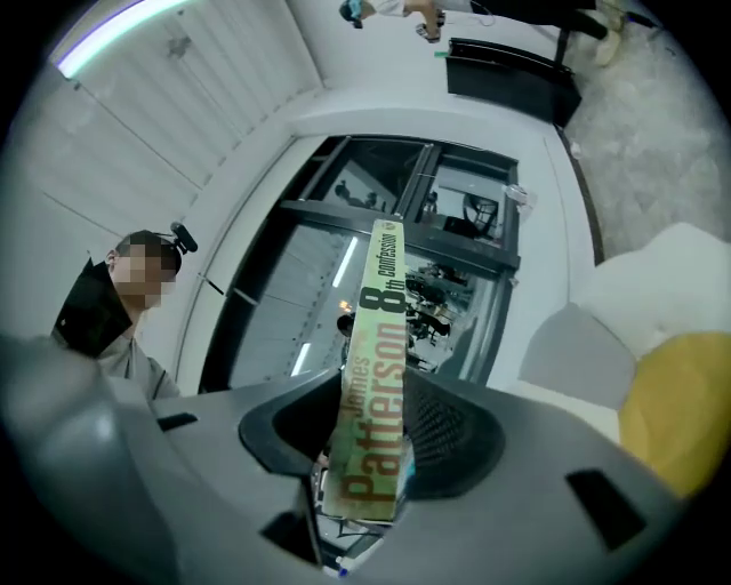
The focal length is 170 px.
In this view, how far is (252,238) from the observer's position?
1.06 metres

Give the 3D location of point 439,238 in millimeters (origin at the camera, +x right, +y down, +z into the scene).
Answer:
(333, -259, 836)

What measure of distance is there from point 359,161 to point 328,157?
28.0 centimetres

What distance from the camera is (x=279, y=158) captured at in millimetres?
1315

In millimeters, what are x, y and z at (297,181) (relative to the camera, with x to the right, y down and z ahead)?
(-639, -891, 1218)

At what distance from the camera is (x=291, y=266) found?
2.50 m

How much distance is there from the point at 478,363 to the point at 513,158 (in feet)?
4.60

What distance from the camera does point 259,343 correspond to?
234.7cm

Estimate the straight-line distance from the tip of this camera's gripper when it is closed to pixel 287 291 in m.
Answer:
2.86

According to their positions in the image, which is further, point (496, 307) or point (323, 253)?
point (323, 253)

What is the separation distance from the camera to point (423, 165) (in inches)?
40.13

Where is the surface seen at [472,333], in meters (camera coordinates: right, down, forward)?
(0.699, 0.321, 1.112)

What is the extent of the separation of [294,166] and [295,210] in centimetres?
49.1

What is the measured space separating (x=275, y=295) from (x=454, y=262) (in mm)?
2449

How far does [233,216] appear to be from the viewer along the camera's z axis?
1168 mm

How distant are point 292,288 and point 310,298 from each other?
0.59 m

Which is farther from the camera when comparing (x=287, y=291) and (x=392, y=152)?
(x=287, y=291)

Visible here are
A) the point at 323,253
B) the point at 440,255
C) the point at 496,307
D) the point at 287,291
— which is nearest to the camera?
the point at 496,307

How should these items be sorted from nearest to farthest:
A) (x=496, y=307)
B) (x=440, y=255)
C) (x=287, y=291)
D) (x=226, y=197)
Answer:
1. (x=496, y=307)
2. (x=440, y=255)
3. (x=226, y=197)
4. (x=287, y=291)

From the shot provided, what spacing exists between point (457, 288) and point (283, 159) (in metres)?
2.96

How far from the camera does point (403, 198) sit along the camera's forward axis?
3.179 ft

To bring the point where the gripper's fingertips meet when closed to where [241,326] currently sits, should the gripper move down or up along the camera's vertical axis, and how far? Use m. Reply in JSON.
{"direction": "down", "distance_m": 0.267}

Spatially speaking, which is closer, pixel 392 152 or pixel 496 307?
pixel 496 307

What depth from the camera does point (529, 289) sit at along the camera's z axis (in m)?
0.58

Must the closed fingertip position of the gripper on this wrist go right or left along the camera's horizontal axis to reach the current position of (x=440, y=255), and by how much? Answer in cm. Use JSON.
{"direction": "right", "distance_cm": 38.0}

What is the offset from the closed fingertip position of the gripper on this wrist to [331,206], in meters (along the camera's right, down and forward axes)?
(-0.270, -0.586, 0.926)

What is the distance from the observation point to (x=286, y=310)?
270.7cm
